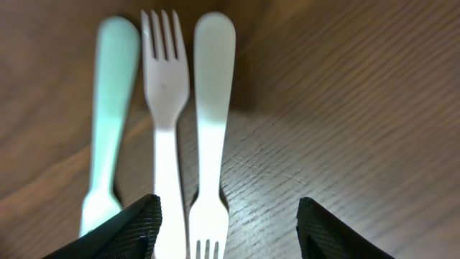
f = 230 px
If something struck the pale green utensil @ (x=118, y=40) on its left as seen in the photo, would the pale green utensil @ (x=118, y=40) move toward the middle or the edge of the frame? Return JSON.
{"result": "the middle"}

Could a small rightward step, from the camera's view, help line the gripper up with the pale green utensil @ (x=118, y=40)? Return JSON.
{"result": "no"}

